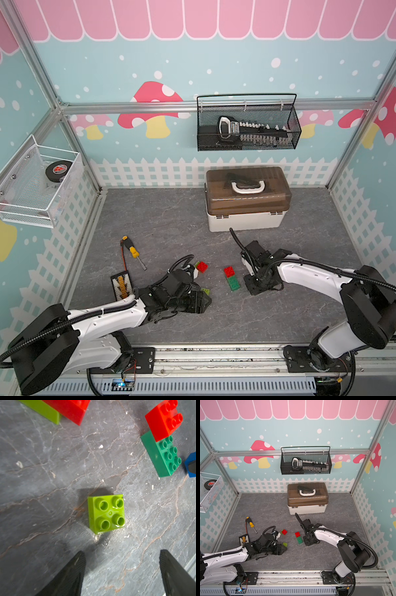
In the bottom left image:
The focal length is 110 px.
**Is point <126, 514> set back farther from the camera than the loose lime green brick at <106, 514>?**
Yes.

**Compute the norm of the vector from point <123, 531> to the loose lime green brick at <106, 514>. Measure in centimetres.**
Around 4.4 centimetres.

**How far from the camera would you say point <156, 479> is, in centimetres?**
Around 15.0 centimetres.

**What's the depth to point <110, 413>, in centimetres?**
Around 12.2 centimetres.

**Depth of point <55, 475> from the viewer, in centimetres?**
Around 10.6 centimetres.

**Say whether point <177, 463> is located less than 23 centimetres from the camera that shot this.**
Yes.

